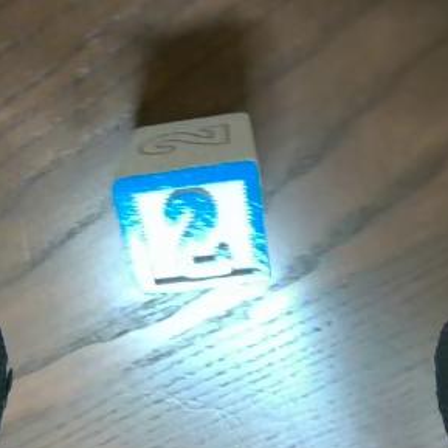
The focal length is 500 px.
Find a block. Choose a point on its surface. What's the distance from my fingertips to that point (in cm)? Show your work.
Where the fingertips would meet: pixel (213, 361), depth ≈ 9.5 cm
Block: pixel (185, 191), depth ≈ 9.9 cm
Ahead = object depth - fingertip depth = 9.9 - 9.5 = 0.4 cm
Right of the fingertips ≈ -0.5 cm
Down from the fingertips ≈ -3.2 cm
Total distance = √(ahead² + right² + down²) = √(0.4² + (-0.5)² + (-3.2)²) = 3.3 cm
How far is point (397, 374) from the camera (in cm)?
15.9
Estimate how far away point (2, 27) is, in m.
0.12
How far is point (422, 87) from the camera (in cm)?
12.1
